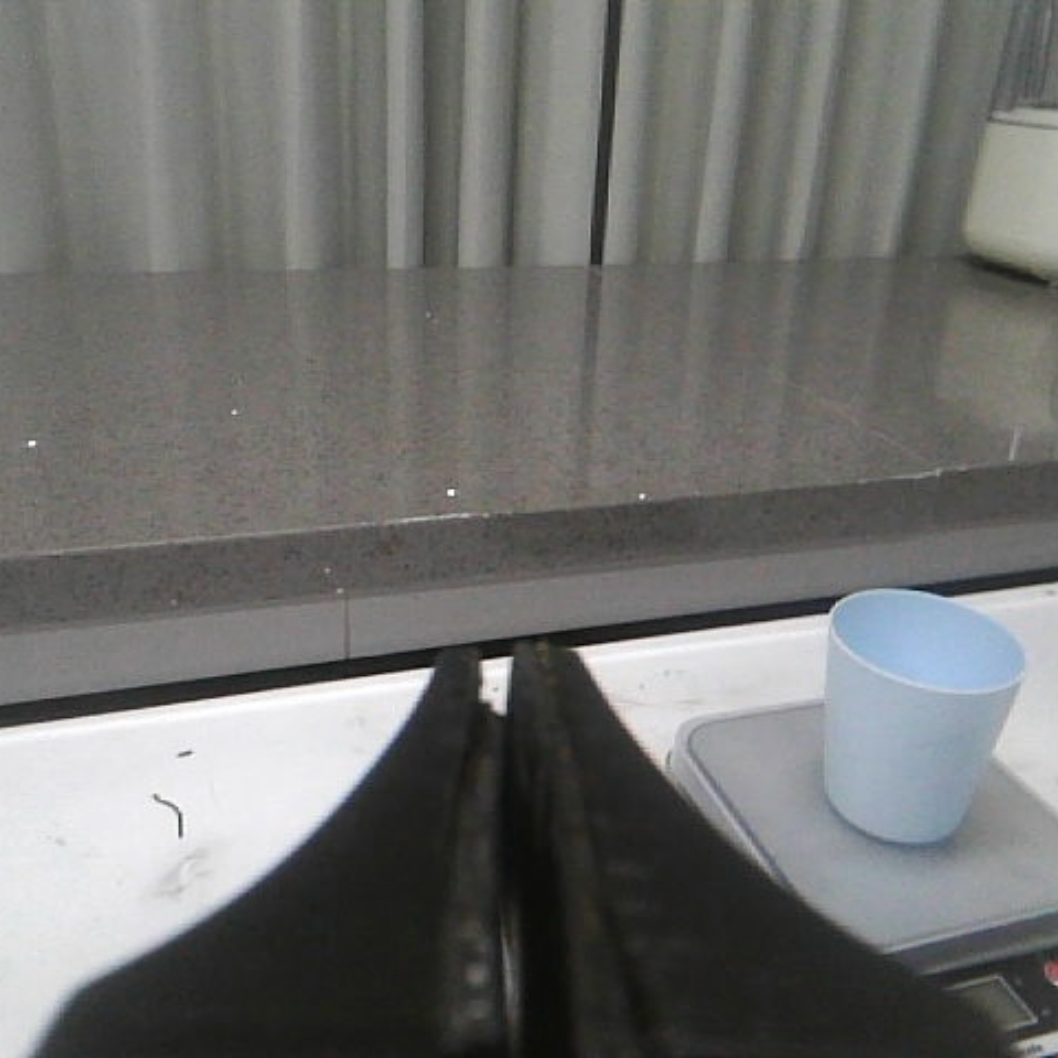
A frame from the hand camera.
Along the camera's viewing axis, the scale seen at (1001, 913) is 0.420 m out.
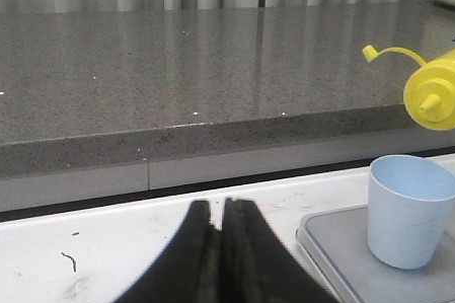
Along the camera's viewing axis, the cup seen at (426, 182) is 0.458 m out.
